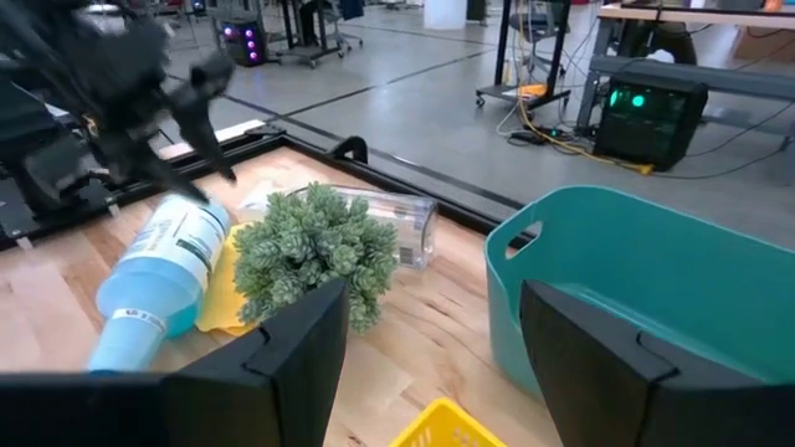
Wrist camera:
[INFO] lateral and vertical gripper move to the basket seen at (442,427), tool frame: Right 2.1 cm, down 17.6 cm
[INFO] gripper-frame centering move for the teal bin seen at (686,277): Right 25.3 cm, down 11.8 cm
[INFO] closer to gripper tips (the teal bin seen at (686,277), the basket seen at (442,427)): The basket
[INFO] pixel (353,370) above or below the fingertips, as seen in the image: Below
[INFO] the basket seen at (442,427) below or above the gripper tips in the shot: Below
